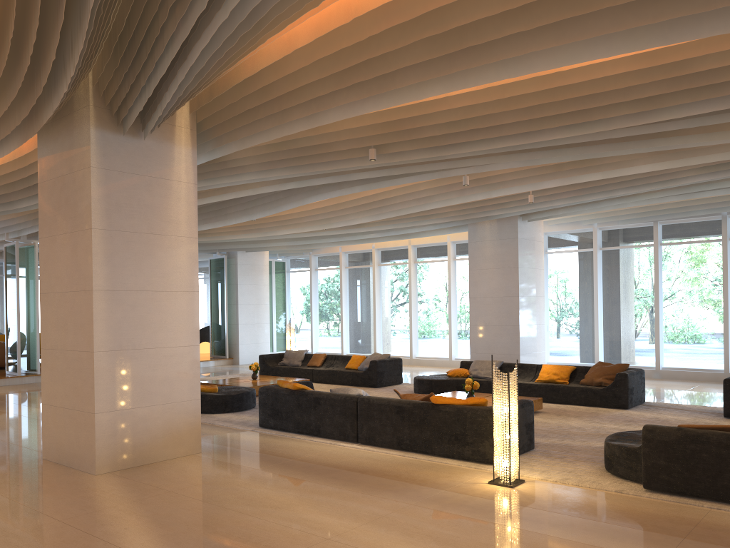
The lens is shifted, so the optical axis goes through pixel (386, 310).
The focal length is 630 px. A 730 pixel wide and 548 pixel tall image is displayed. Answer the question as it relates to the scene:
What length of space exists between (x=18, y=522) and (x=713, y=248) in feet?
44.1

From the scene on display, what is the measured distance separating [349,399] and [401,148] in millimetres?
3156

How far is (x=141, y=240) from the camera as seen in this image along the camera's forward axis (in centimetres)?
682

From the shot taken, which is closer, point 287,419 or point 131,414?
point 131,414

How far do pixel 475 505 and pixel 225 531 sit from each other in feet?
6.57

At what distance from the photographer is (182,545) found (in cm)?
444

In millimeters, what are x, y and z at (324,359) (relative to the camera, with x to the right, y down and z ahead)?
(-1471, 1169, 14960)

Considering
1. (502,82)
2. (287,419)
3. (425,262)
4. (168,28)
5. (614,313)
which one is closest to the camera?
(168,28)

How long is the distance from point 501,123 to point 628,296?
29.6 ft

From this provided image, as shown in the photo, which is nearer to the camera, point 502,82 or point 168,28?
point 168,28

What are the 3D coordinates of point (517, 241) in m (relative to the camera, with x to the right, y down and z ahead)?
(2.81, -1.48, 13.55)

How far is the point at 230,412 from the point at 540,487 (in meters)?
5.92

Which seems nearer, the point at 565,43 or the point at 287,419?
the point at 565,43

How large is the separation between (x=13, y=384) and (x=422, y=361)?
1037cm

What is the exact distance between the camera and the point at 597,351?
14962mm

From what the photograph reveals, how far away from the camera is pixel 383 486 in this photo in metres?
5.85

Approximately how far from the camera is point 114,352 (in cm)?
657

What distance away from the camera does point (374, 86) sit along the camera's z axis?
574 cm

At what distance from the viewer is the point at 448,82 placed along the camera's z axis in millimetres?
5475

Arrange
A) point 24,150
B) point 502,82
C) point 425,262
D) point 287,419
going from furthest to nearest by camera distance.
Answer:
point 425,262 → point 24,150 → point 287,419 → point 502,82

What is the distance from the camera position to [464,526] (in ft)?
15.6

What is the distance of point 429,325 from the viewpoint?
60.0 feet

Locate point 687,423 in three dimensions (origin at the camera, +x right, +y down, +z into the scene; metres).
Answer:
(4.11, 1.54, 8.64)
